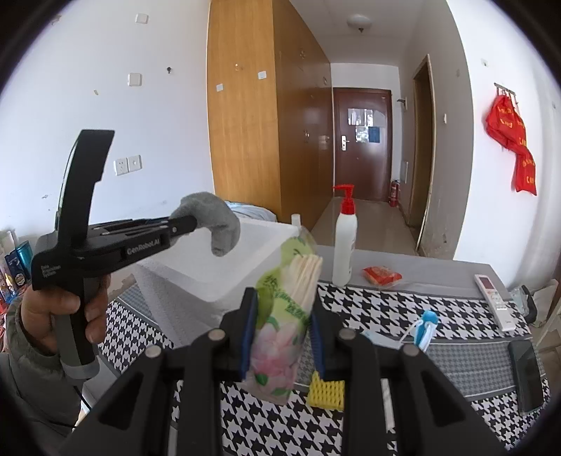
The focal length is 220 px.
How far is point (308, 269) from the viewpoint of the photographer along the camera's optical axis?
0.105 metres

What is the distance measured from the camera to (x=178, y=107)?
1143 millimetres

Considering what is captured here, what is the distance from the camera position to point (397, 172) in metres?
3.218

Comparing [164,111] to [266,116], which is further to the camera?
[266,116]

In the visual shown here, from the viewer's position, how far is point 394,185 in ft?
10.413

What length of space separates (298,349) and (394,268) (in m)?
0.456

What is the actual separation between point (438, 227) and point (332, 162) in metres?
2.475

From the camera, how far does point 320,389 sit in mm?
214

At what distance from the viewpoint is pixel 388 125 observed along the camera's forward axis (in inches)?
115.75

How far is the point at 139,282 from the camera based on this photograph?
0.241 m

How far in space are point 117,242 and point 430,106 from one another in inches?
115.31

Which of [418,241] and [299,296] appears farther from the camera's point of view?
[418,241]

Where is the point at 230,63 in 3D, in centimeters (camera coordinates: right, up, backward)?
(-37.6, 130.4, -116.9)

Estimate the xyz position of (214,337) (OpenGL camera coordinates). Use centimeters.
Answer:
(-2.6, -3.8, -7.4)

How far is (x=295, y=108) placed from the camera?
61.30 inches

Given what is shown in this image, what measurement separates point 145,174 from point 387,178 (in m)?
3.583

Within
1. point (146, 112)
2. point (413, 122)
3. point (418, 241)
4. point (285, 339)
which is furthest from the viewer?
point (413, 122)

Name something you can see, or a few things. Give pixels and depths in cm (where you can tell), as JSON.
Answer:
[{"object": "dark phone", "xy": [526, 372]}, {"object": "yellow sponge", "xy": [326, 393], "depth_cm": 20.7}, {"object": "red-pump white bottle", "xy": [345, 245], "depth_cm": 37.9}, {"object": "houndstooth cloth", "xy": [385, 312], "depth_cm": 33.9}, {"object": "white remote", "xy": [493, 294]}, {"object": "red packet", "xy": [382, 275], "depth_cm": 40.3}]
